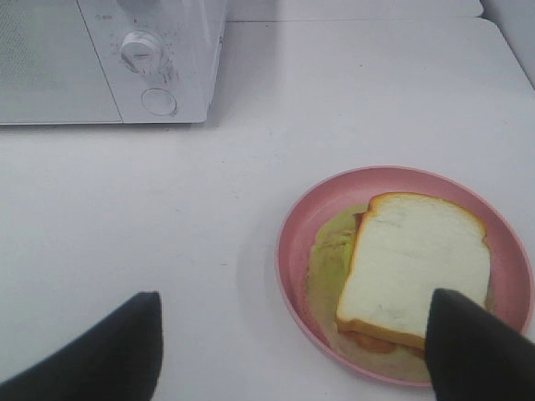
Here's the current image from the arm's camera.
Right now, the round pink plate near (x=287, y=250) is 28.4cm from the gripper tips.
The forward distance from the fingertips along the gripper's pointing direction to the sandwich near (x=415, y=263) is 21.4cm.
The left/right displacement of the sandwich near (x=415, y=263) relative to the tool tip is 9.8cm to the right.
